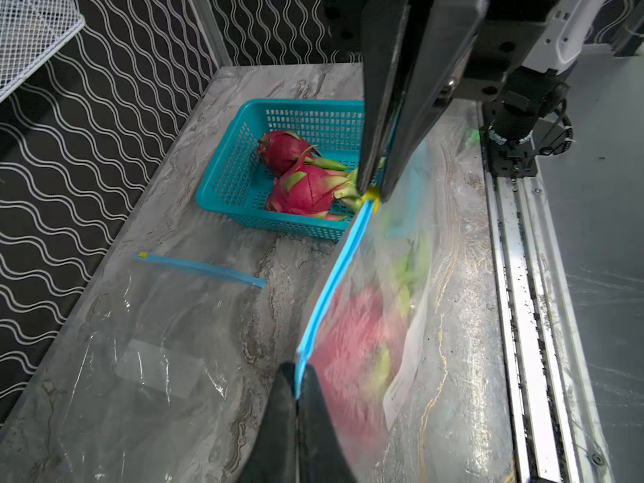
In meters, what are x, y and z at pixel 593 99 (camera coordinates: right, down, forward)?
(0.542, -0.269, 0.576)

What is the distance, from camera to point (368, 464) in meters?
0.35

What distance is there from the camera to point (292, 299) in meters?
0.45

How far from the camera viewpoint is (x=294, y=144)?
1.650 feet

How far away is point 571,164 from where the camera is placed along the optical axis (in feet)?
1.68

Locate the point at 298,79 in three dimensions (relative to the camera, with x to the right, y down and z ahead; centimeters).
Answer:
(-6.7, -42.4, 73.1)

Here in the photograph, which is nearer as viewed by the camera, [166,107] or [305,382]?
[305,382]

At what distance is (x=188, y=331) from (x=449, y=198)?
50.8 centimetres

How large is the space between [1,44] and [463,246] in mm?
669

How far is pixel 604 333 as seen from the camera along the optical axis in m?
0.39

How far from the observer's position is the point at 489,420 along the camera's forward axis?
363 mm

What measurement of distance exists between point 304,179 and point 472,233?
0.29 metres

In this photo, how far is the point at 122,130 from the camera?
0.55 metres

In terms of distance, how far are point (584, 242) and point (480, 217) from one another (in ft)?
0.46

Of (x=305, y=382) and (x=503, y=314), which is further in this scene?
(x=503, y=314)

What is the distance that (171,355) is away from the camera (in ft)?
1.41

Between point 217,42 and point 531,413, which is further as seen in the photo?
point 217,42
